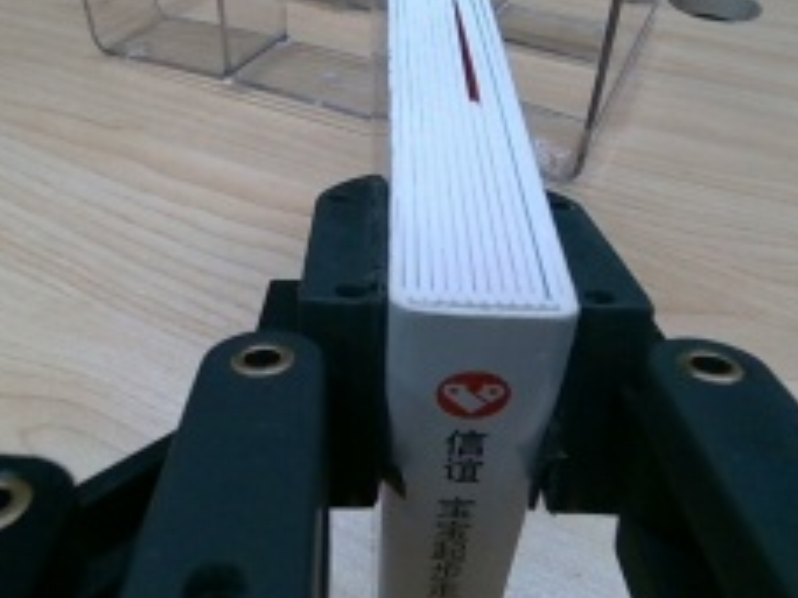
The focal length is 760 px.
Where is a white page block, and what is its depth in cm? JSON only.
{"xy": [463, 131], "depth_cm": 9.4}
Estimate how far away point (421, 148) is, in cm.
9.0
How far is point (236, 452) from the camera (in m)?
0.06
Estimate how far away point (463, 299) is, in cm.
7.0
